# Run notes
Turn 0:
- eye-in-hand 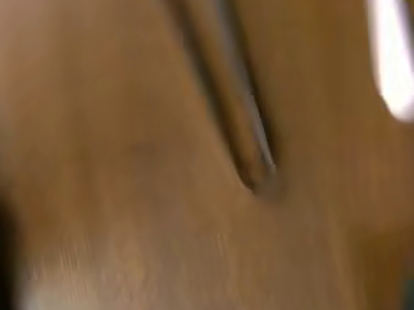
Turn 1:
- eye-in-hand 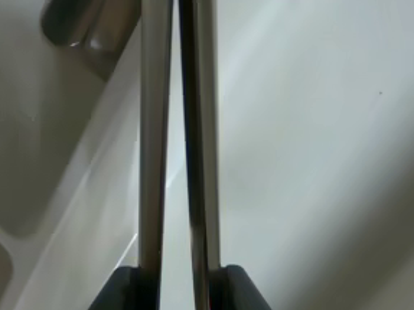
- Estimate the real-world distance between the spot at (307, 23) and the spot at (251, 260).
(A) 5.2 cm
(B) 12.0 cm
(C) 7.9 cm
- C
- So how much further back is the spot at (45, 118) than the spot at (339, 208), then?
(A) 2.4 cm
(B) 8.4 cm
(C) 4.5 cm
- A
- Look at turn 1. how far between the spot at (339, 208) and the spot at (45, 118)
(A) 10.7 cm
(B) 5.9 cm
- A
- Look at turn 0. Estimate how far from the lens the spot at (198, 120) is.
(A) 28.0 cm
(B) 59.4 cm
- A
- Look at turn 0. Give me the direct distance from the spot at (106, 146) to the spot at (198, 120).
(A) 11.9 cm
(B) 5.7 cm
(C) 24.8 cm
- B
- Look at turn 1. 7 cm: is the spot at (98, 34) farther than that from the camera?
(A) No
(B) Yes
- B
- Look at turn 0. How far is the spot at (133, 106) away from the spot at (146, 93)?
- 1.1 cm
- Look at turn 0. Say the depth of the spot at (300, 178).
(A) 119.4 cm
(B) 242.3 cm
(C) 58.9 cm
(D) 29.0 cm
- D
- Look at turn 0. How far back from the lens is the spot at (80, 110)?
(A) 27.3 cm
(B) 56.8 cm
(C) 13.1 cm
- A
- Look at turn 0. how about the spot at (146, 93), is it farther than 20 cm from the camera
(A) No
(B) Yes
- B
